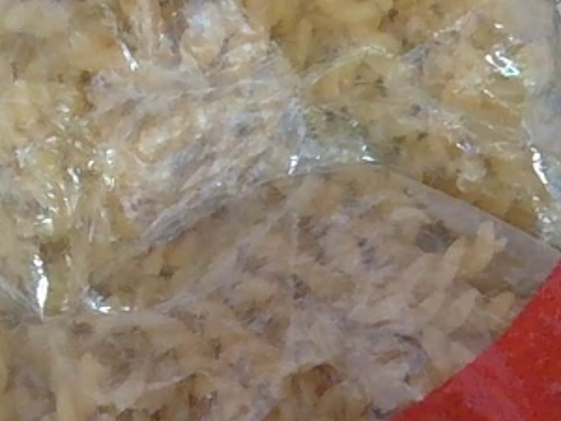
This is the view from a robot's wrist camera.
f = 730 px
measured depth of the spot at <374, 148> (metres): 0.120
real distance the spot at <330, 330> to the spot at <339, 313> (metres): 0.003
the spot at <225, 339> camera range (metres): 0.103
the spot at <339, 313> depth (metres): 0.104
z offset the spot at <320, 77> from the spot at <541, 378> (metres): 0.023
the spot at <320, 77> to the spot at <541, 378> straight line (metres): 0.058
